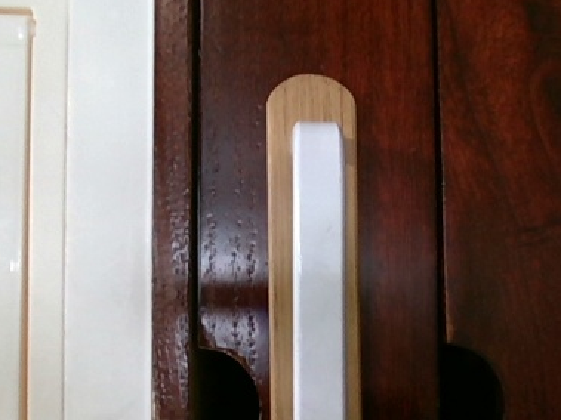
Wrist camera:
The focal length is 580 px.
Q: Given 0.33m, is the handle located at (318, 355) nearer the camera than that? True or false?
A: True.
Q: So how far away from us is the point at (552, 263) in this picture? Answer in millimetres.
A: 186mm from the camera.
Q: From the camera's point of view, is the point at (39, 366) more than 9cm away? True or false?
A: True.
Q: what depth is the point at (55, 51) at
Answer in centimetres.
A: 20.4cm, roughly.
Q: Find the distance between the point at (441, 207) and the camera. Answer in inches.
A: Approximately 7.5in.
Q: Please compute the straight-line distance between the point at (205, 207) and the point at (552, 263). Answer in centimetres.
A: approx 11.8cm
